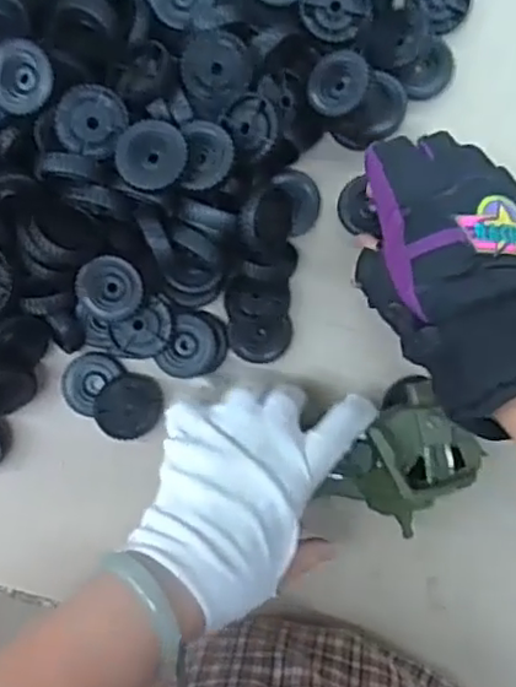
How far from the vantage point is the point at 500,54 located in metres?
0.518

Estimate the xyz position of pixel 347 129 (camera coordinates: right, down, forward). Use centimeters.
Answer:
(5.9, -14.3, 50.3)

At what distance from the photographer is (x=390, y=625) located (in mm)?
543

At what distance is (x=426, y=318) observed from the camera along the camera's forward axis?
41.6cm

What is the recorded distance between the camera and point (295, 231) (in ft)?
1.675

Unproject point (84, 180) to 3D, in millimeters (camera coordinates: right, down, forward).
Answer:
(-108, -101, 462)

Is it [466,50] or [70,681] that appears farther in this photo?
[466,50]

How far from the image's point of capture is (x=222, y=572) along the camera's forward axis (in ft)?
1.294

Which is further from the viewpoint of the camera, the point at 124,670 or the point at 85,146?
the point at 85,146

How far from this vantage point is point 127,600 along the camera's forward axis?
0.367 metres

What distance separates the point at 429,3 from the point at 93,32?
0.229 m

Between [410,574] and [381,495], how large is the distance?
93mm

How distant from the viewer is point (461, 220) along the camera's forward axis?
42.0 centimetres

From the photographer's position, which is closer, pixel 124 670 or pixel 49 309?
pixel 124 670

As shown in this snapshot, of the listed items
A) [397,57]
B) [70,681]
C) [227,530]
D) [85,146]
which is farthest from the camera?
[397,57]

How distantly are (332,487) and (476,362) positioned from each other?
0.143m

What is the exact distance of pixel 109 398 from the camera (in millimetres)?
512

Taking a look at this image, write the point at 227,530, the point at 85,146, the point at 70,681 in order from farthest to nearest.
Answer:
the point at 85,146 → the point at 227,530 → the point at 70,681

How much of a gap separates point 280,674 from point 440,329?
207mm

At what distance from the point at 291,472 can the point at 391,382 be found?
0.431ft

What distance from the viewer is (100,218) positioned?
48.2 centimetres

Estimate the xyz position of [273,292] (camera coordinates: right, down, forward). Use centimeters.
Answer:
(1.0, -3.4, 50.0)
